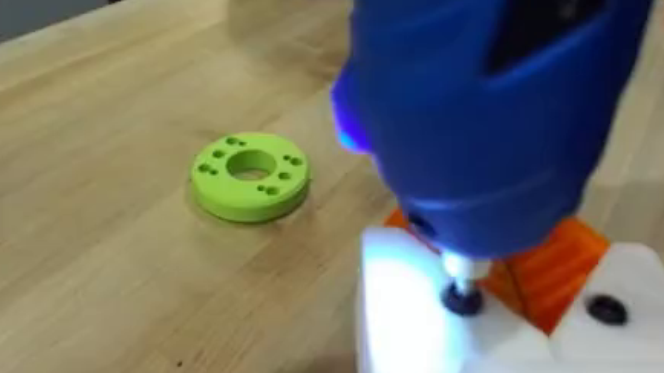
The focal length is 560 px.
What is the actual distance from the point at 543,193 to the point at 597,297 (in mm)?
24

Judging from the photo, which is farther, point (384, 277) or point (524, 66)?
point (384, 277)

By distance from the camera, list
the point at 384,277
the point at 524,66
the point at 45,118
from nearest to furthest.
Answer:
the point at 524,66, the point at 384,277, the point at 45,118

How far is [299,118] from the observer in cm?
50.9

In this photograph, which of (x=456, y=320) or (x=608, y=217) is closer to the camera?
(x=456, y=320)

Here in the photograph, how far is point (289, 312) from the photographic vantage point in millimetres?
347

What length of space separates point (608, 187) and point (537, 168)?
0.398 metres

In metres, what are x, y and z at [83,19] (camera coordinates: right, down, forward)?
(-0.288, -0.194, 0.641)

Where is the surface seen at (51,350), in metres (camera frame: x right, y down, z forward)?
(-0.158, 0.092, 0.318)

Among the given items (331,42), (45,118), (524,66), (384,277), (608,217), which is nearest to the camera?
(524,66)

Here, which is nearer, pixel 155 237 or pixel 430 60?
pixel 430 60

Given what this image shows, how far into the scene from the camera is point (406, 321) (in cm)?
10.7

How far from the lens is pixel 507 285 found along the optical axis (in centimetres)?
12.6

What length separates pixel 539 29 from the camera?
0.302 ft

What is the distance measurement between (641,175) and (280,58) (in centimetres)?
36.5

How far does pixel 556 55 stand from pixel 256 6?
0.652 meters

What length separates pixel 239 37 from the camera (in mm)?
627

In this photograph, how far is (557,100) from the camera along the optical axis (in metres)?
0.099

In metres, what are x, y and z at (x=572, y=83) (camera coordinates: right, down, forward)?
(0.042, -0.018, 0.097)

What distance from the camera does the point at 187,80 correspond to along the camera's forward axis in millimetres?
550

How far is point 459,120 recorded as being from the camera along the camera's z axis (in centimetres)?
10.3

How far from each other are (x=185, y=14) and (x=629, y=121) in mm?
504

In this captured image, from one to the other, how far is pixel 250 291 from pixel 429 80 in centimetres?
27.9
